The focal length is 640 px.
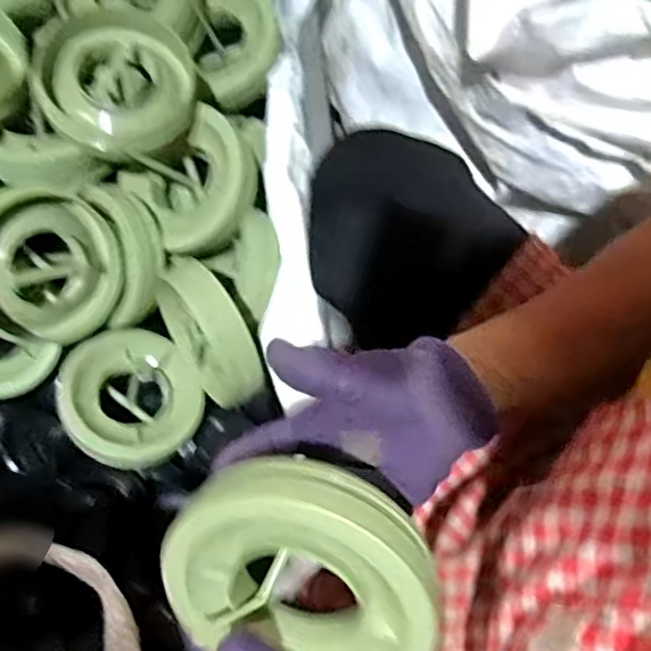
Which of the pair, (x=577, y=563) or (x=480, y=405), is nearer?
(x=577, y=563)

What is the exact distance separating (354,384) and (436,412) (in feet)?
0.156

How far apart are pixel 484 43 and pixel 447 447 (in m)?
0.335

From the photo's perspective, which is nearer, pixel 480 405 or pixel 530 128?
pixel 480 405

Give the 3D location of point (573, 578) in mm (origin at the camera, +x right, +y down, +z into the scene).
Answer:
(104, 108, 271)

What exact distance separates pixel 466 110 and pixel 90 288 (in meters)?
0.373

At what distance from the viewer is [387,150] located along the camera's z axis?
1.641 ft

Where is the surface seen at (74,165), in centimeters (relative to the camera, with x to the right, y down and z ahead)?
(-21.9, -13.8, 55.4)

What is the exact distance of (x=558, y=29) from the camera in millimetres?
491

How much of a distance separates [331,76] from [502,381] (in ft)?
1.794

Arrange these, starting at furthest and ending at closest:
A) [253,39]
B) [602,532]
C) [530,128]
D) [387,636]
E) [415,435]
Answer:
[253,39] > [530,128] > [415,435] > [387,636] > [602,532]

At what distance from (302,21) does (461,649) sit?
0.585 metres

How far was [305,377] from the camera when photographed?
324mm

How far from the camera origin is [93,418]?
1.890 feet

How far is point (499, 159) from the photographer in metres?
0.609

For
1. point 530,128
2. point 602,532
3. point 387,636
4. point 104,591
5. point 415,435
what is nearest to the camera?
point 602,532

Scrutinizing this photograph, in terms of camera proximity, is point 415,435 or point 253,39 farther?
point 253,39

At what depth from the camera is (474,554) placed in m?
0.382

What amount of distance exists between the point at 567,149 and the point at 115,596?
50.9 cm

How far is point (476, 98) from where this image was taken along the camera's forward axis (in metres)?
0.582

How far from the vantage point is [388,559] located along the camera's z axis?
271mm

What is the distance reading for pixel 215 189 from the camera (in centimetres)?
58.2

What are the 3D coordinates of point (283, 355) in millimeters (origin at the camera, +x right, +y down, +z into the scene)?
(-22, 16, 325)
